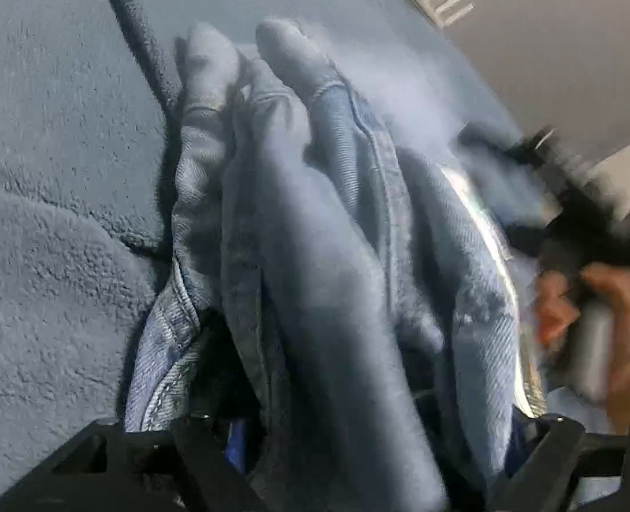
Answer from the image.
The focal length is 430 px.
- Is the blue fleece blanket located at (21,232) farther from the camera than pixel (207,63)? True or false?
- false
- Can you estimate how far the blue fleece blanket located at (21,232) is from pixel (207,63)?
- approx. 12.8cm
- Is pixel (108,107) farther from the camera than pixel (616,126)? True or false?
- false
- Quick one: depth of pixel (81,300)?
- approx. 12.1cm
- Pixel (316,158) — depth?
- approx. 16.0cm
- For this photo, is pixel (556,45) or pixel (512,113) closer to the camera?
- pixel (556,45)
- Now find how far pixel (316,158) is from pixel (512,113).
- approx. 207.4cm
